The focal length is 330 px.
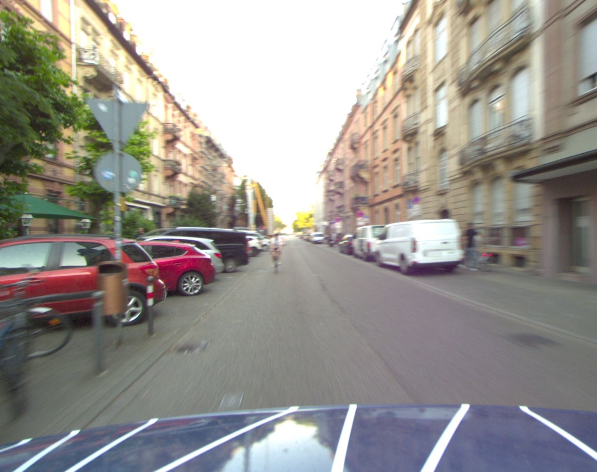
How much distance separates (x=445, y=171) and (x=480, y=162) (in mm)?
4760

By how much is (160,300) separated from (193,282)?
3760mm

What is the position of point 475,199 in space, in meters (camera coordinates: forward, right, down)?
(13.60, 7.86, -1.63)

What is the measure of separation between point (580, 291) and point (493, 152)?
5965mm

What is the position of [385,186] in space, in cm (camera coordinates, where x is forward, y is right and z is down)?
(2735, 758, -419)

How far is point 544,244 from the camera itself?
9089 millimetres

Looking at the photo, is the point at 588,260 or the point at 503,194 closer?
the point at 588,260

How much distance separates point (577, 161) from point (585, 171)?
0.79 meters

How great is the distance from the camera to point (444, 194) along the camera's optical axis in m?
16.3

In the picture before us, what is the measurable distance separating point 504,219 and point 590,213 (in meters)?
4.05

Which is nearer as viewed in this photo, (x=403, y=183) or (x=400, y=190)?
(x=403, y=183)

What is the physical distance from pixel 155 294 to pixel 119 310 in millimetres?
1592

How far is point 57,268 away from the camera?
6109mm

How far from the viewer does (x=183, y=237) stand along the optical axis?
13806 millimetres

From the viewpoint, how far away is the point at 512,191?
10982 mm

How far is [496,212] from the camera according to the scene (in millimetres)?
12151

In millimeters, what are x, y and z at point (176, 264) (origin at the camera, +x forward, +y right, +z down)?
(9240, -3019, 724)

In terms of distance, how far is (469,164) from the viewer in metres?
13.8

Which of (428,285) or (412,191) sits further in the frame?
(412,191)

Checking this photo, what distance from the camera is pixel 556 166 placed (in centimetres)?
720

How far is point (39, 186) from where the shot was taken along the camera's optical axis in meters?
18.8

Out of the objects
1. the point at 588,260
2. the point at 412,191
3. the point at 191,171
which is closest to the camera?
the point at 588,260

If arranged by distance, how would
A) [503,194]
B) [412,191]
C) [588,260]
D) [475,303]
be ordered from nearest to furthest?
[475,303], [588,260], [503,194], [412,191]
